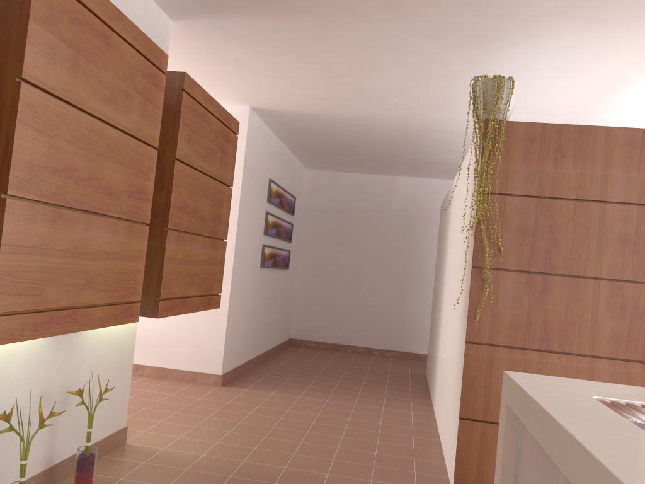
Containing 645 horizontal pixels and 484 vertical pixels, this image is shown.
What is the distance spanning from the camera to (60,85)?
5.85 ft

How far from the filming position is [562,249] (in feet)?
9.58

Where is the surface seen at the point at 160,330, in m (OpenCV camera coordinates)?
(-1.45, 0.79, 5.01)

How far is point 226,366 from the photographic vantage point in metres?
5.03

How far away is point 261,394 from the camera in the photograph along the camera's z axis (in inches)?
186

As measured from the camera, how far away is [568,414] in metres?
1.44

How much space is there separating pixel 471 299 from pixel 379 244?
4801mm

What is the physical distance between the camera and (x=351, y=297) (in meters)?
7.78

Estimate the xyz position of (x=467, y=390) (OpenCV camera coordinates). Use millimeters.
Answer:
(762, 782, 2945)

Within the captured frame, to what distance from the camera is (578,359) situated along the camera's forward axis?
287cm

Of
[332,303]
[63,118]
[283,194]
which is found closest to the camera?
[63,118]

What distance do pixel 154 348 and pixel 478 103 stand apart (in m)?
3.51

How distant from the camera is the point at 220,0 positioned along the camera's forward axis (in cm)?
302

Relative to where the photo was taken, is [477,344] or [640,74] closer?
[477,344]

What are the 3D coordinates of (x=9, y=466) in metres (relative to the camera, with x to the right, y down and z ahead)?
(-1.27, 0.91, 2.26)

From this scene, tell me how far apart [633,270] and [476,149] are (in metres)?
1.06

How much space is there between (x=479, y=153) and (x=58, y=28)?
2.11 meters

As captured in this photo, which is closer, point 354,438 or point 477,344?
point 477,344

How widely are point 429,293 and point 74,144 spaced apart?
20.6 feet

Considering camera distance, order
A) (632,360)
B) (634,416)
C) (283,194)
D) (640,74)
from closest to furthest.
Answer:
(634,416) < (632,360) < (640,74) < (283,194)

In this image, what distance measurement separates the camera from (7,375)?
2.20 m

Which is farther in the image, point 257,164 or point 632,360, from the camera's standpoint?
point 257,164

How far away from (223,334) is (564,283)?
299cm
